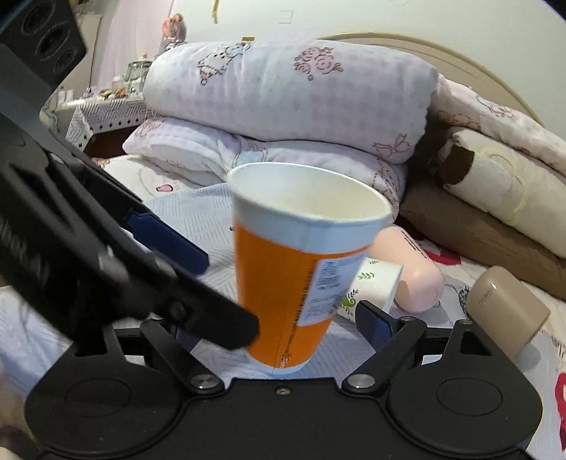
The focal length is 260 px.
Query: Camera-wise, pixel (177, 206) or pixel (179, 35), which is closer?
1: pixel (179, 35)
2: pixel (177, 206)
Result: 2
Query: How far is pixel (136, 64) from me, looking through this camera?
1: 1.05m
2: 1.86m
Result: 1
Query: Can you tell how far pixel (333, 186) is from the camera?
1: 0.16m
2: 0.23m
Result: 1
Query: Between pixel (425, 279) and pixel (177, 206), how far is it?
1: 0.63m
2: 0.21m
3: 1.10m
4: 0.36m
Result: 4
